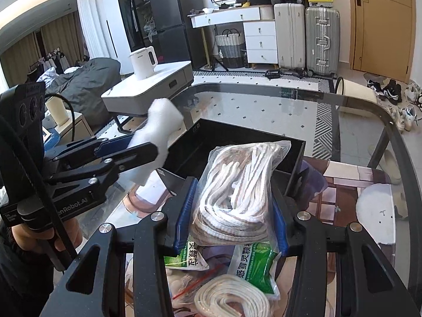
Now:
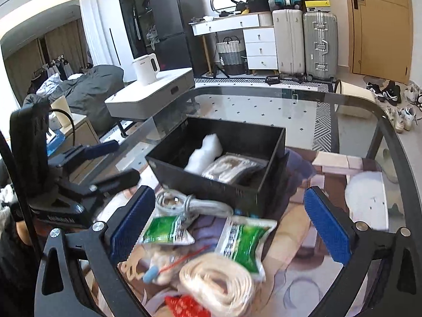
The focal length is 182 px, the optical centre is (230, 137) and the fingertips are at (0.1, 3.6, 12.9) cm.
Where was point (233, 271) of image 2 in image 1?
[249, 293]
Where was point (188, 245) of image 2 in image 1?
[203, 270]
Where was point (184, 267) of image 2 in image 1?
[199, 291]
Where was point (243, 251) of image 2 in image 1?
[257, 271]
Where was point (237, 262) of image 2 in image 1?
[251, 282]
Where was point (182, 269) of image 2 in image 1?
[197, 294]
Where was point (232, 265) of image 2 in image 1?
[247, 286]
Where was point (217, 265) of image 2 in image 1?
[232, 287]
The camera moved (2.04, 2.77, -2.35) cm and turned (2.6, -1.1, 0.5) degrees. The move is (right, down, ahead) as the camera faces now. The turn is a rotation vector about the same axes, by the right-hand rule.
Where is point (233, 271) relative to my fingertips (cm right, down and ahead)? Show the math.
Match in image 1: (249, 293)
Lens distortion: too large to triangulate
Estimated depth ≈ 14.5 cm
Right of the camera ≈ 0.3 cm
Down from the camera ≈ 13.2 cm
From the fingertips = (right, down, depth) − fingertips = (0.3, 13.2, 14.5) − (0.1, 3.6, 12.9) = (0.2, 9.6, 1.6) cm
Is that point where the fingertips would close? no
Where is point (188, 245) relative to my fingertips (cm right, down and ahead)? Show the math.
Match in image 1: (203, 270)
Lens distortion: too large to triangulate
Estimated depth ≈ 19.4 cm
Right of the camera ≈ -5.2 cm
Down from the camera ≈ 13.5 cm
From the fingertips = (right, down, depth) − fingertips = (-5.2, 13.5, 19.4) − (0.1, 3.6, 12.9) = (-5.3, 9.9, 6.5) cm
Is that point where the fingertips would close? no
